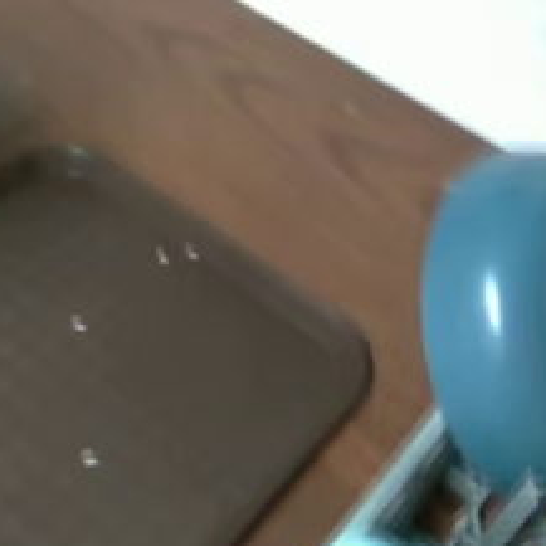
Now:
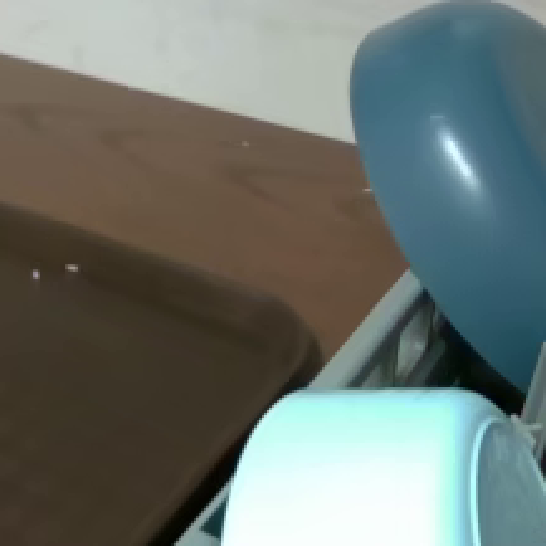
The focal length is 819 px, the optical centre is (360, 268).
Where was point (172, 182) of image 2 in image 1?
[281, 151]
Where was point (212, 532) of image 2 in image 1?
out of view
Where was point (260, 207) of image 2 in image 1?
[351, 194]
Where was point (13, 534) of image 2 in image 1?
[139, 510]
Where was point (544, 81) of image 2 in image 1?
out of view
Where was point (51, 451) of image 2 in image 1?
[167, 441]
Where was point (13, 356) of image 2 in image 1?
[143, 343]
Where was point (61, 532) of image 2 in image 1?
[171, 514]
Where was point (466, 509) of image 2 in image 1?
out of view
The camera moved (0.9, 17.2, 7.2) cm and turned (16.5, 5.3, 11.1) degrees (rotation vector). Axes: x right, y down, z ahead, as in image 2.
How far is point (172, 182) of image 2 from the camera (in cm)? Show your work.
In image 1: (281, 151)
Lens distortion: small
Without the rotation = (281, 151) rotated by (-16.5, -5.3, -11.1) degrees = (205, 413)
Shift in y = 413 − 182 = 231 px
Pixels from centre = 413 − 268 = 145 px
Depth = (focal length × move down − pixels from centre × move ahead) ÷ shift = (819 × 17.2 − 145 × 7.2) ÷ 231 = (14086.8 − 1044) ÷ 231 = 13042.8 ÷ 231 = 56.5 cm
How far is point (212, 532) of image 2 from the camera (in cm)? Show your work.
In image 1: out of view, so can't triangulate
Estimated depth ≈ 18.5 cm
